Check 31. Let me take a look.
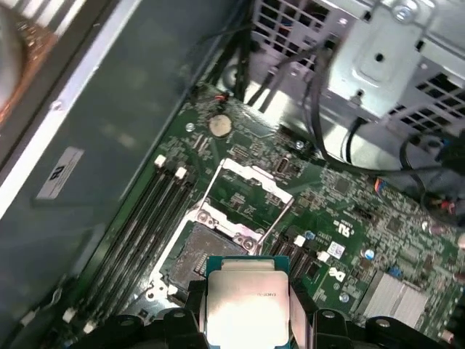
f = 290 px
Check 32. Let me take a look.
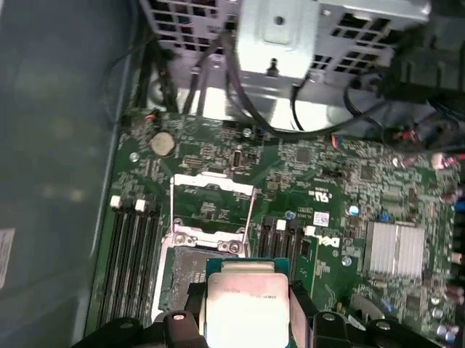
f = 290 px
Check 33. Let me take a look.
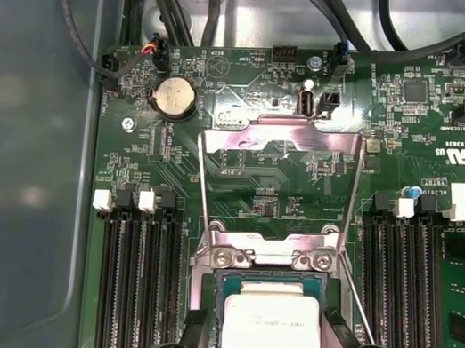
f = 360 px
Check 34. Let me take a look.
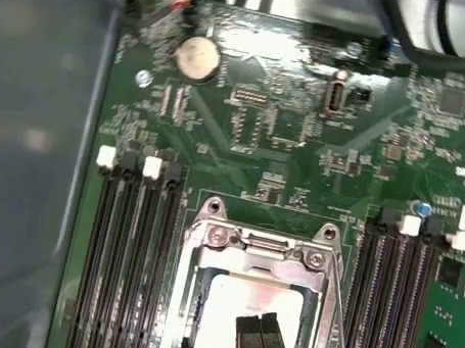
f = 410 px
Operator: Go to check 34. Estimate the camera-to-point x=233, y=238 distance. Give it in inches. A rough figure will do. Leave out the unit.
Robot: 7
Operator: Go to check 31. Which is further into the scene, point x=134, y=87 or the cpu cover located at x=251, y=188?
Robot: cpu cover located at x=251, y=188
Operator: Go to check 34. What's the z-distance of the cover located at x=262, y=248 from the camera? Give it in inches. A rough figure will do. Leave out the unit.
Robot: 7
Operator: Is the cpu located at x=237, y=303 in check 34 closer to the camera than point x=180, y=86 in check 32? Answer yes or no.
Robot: Yes.
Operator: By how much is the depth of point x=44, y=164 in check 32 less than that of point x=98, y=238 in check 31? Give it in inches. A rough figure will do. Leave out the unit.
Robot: 4
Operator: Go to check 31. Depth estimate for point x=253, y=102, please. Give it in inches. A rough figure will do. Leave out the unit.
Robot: 11
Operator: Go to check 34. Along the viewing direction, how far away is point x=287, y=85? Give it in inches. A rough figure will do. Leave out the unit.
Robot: 8
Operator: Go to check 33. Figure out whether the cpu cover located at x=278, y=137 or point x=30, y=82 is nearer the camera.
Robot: point x=30, y=82
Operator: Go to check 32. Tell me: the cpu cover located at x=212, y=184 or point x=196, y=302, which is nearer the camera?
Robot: point x=196, y=302
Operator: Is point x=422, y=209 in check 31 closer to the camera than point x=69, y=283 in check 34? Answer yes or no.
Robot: No.
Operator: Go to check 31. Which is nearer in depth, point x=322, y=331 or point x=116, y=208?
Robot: point x=322, y=331
